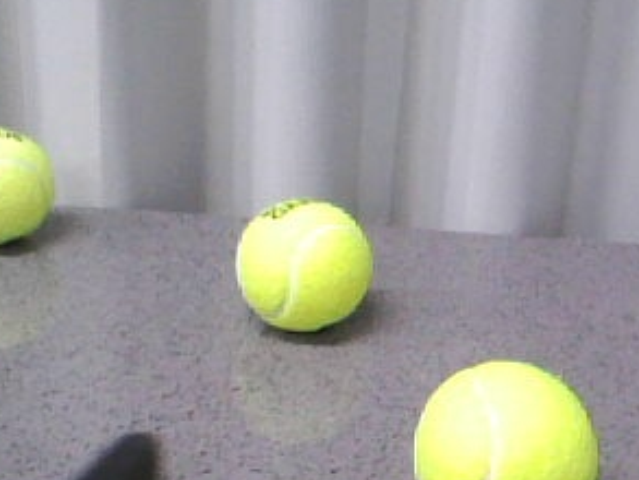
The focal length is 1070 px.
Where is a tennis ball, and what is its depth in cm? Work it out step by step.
Position in the image: (504, 435)
Edge pixels: (415, 454), (596, 454)
Apparent size = 596 - 415 = 181 px
Real size: about 6.5 cm
Depth = focal length * real size / apparent size = 1070 * 6.5 / 181 = 38.4 cm
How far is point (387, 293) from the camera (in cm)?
59.5
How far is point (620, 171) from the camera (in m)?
0.703
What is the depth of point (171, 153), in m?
0.701
